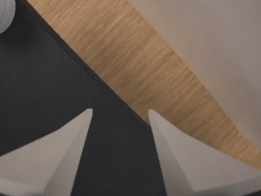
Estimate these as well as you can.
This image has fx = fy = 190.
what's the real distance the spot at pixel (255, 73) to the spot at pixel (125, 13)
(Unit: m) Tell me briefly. roughly 0.638m
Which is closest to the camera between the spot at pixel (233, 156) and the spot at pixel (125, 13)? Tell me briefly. The spot at pixel (125, 13) is in front.
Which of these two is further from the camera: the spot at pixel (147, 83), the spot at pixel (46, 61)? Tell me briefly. The spot at pixel (147, 83).
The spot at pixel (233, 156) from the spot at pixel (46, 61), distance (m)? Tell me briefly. approx 1.228m
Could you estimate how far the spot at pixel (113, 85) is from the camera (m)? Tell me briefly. The camera is 0.885m from the spot at pixel (113, 85).
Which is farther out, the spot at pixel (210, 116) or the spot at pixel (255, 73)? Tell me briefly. The spot at pixel (210, 116), I'd say.
